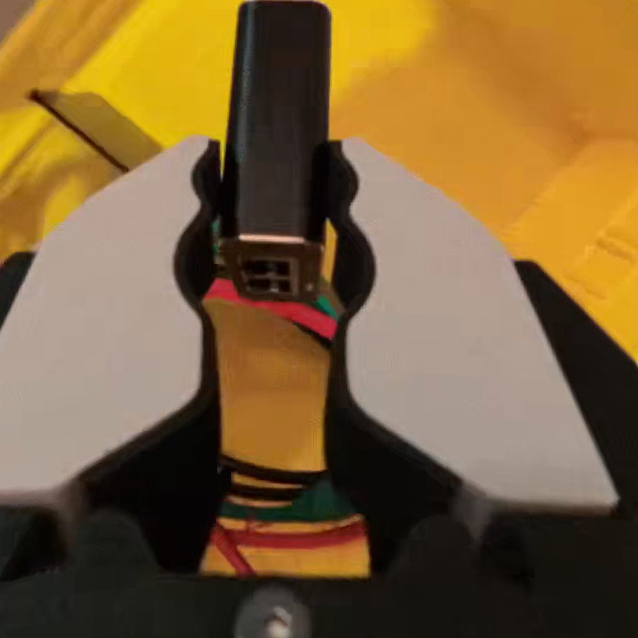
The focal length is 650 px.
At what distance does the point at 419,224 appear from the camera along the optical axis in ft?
0.34

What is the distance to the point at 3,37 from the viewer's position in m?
0.25

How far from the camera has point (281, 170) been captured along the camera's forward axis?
0.13 m

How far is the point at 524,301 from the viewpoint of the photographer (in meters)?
0.09

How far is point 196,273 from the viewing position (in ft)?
0.33

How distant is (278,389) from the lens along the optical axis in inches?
12.85

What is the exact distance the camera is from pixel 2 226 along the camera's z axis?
275 mm
